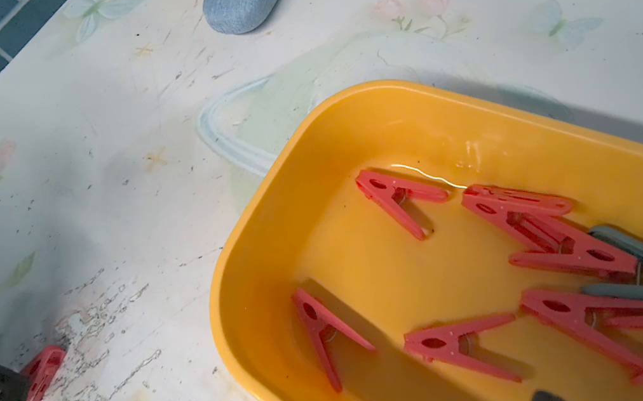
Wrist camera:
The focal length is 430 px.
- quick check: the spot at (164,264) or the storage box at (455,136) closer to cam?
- the storage box at (455,136)
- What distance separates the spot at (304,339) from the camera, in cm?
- 25.6 cm
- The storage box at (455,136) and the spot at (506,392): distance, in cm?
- 12.6 cm
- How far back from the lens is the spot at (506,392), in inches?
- 8.8 in
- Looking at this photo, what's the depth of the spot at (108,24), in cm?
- 46.0 cm
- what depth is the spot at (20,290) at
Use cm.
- 33.5 cm
